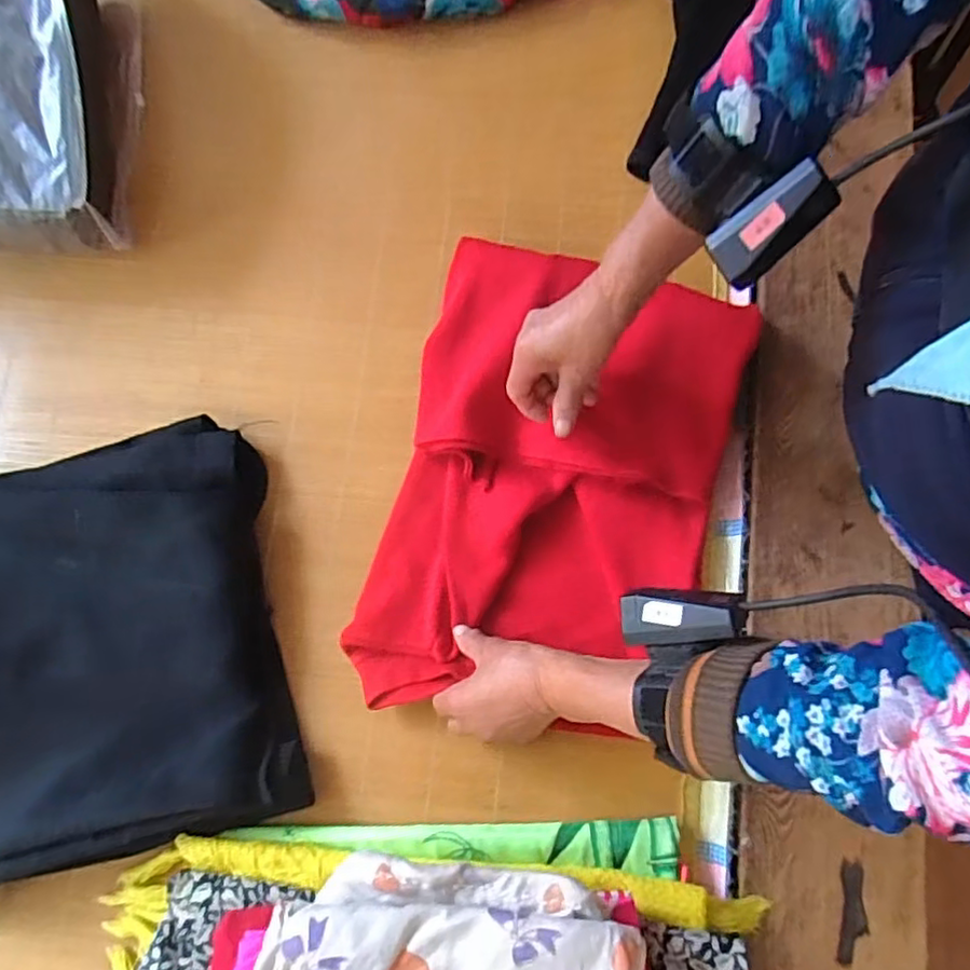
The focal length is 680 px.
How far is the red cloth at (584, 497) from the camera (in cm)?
54.5
